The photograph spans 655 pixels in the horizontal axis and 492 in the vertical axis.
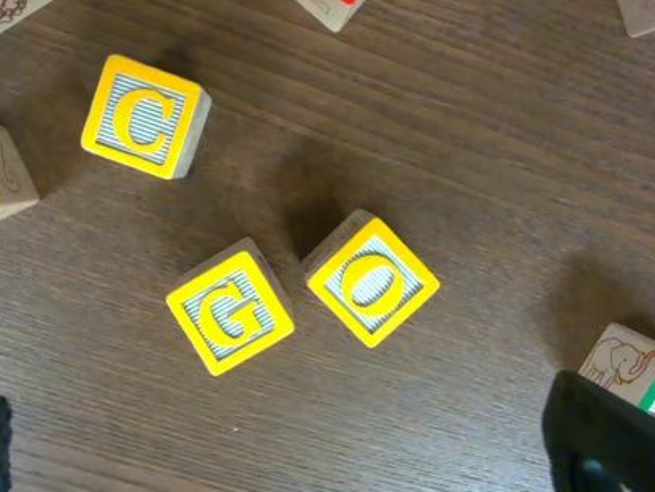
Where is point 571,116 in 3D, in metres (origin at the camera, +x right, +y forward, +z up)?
(0.086, 0.194, 0.046)

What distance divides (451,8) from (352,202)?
0.07 meters

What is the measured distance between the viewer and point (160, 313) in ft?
0.61

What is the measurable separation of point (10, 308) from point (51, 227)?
3.5cm

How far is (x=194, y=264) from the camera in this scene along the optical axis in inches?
7.27

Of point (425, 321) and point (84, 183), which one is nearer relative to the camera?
point (84, 183)

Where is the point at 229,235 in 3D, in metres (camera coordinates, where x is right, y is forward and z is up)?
(-0.036, 0.184, 0.004)

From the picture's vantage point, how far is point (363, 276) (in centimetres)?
16.1

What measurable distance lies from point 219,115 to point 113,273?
0.07 metres

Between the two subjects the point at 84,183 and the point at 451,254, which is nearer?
the point at 84,183

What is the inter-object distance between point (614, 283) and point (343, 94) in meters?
0.12

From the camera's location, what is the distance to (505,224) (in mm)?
197

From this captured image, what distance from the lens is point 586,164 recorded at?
198 millimetres

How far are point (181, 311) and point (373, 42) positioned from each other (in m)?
0.11

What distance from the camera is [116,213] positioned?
17.9 centimetres

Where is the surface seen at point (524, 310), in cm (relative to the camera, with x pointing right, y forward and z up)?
(7.2, 20.2, -2.4)

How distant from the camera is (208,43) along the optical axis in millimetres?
174

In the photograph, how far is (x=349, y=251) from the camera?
160 mm

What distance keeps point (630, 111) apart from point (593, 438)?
15.6cm

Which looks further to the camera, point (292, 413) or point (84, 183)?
point (292, 413)

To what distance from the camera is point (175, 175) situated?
155 millimetres
